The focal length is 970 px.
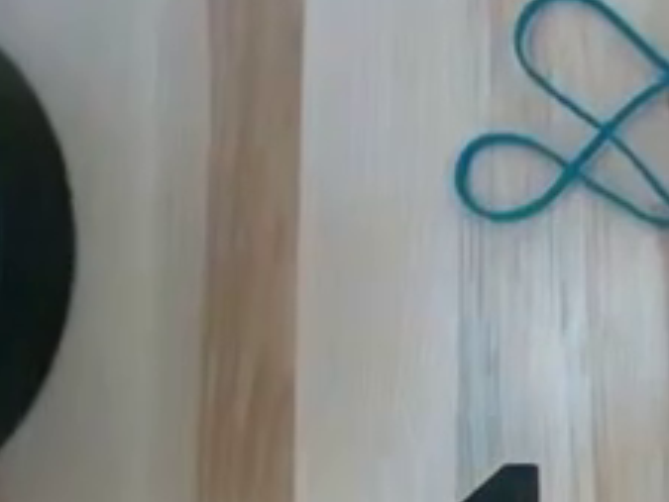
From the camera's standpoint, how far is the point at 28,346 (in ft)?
0.906

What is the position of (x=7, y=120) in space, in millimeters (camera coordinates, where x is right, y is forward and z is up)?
(-83, 279, 33)

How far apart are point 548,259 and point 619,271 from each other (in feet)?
0.057

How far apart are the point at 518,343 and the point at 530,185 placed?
3.8 cm

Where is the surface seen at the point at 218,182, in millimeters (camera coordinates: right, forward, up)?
(-29, 268, 17)

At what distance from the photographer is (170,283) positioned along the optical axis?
27.1 centimetres

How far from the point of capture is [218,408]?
0.261 meters

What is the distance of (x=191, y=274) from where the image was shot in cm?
26.9

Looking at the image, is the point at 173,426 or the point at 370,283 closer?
the point at 370,283

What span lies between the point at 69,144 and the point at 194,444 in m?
0.091

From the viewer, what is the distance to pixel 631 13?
22.3 cm

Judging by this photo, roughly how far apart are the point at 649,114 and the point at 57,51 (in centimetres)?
16.7

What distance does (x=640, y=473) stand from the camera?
8.26 inches

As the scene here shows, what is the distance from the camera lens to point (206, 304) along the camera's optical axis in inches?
10.45

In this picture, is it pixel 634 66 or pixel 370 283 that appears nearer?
pixel 634 66

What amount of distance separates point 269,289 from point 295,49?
63 mm

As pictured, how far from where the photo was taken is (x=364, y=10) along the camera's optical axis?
25.5 centimetres

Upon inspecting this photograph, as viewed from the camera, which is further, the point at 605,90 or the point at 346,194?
the point at 346,194

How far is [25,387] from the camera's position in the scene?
28.0 cm

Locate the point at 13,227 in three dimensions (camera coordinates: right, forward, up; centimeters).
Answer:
(-8.0, 27.1, 0.5)

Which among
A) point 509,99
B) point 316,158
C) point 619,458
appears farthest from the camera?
point 316,158

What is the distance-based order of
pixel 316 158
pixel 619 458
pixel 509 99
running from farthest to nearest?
1. pixel 316 158
2. pixel 509 99
3. pixel 619 458
